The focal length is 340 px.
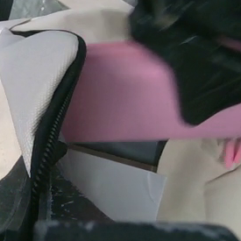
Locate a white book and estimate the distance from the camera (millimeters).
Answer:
(115,179), 331 millimeters

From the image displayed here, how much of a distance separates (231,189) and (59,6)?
29.2cm

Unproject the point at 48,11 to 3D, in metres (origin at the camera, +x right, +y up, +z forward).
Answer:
(-0.093, 0.141, 0.433)

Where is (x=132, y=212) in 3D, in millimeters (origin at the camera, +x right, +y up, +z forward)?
(9, -84, 323)

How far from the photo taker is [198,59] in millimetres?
189

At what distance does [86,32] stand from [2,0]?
0.19 m

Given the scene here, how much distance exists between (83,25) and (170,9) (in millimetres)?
158

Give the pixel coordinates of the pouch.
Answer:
(128, 101)

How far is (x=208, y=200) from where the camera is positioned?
35.6 centimetres

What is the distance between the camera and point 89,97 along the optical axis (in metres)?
0.19

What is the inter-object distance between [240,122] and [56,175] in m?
0.14

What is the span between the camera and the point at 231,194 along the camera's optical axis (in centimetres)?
35.9

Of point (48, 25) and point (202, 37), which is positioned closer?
point (202, 37)

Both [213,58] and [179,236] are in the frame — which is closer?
[179,236]

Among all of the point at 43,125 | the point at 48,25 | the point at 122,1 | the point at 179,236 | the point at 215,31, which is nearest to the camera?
the point at 179,236

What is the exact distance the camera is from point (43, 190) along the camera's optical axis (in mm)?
95

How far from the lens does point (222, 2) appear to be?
17.8 cm

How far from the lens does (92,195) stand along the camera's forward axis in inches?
12.87

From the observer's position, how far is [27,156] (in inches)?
4.62
